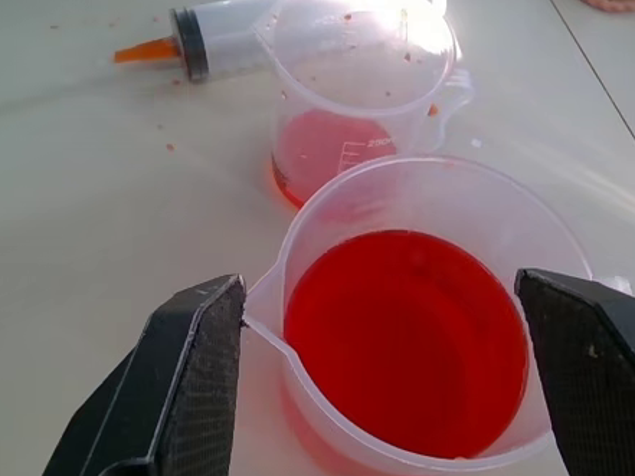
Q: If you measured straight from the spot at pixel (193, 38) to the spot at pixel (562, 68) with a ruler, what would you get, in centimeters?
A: 22.7 cm.
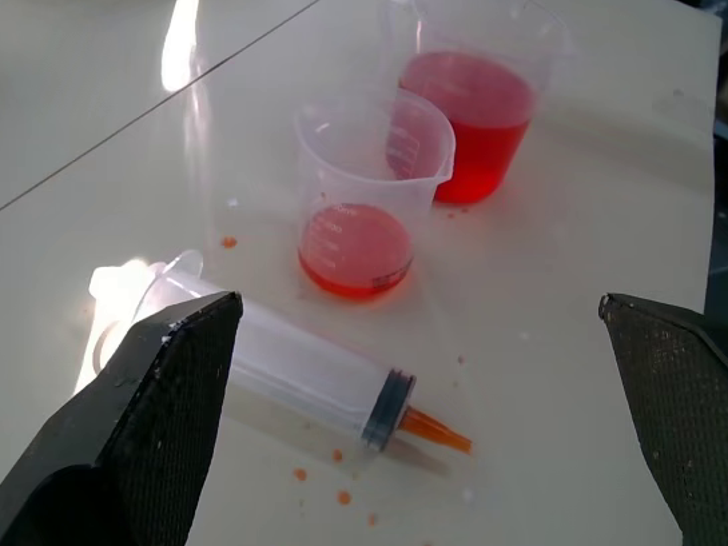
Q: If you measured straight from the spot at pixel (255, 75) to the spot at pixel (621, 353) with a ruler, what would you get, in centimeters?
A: 39.3 cm.
